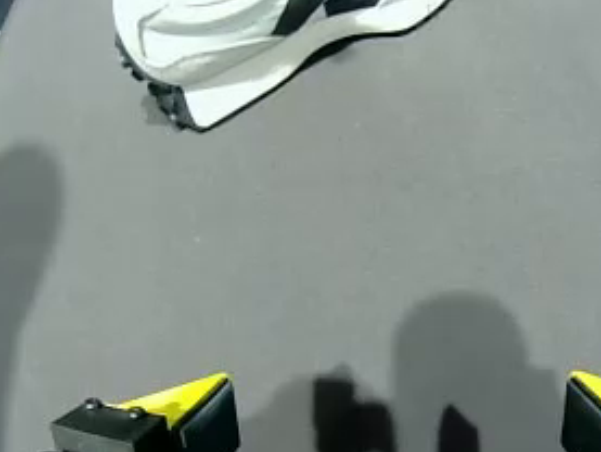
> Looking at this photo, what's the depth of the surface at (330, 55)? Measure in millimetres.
306mm
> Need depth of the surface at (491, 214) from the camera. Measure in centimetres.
24.9cm
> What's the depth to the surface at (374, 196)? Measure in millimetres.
265mm
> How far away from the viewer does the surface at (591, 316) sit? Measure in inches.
8.6in
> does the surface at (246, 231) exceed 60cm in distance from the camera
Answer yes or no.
no
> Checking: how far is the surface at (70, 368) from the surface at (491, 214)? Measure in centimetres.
27.9cm
